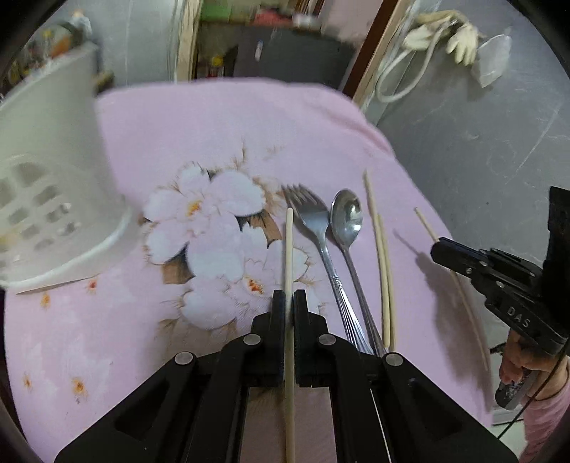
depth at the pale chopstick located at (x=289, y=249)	16 cm.
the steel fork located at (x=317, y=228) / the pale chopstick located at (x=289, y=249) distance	3 cm.
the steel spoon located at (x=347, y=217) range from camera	17 cm.
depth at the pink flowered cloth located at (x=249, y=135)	23 cm.
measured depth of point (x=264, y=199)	18 cm.
